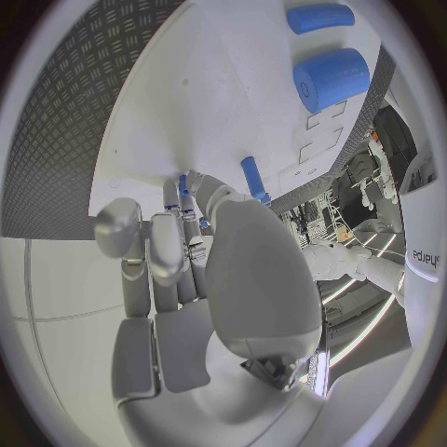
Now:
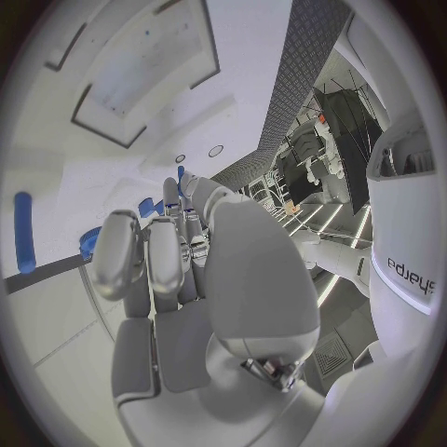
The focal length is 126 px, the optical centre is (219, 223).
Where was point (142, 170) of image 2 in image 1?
[282, 171]
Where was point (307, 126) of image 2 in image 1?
[362, 145]
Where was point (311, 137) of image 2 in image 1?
[366, 157]
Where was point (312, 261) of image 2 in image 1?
[363, 273]
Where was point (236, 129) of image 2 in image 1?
[325, 157]
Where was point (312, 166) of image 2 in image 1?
[367, 188]
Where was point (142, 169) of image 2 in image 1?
[282, 171]
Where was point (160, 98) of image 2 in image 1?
[315, 143]
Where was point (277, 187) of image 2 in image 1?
[329, 209]
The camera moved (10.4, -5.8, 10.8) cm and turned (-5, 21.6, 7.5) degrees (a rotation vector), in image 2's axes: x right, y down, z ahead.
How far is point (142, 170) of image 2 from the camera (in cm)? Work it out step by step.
In image 1: (282, 171)
Lens distortion: too large to triangulate
Estimated depth ≈ 11.6 cm
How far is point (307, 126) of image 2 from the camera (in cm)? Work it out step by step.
In image 1: (362, 145)
Lens distortion: too large to triangulate
Estimated depth ≈ 126.0 cm
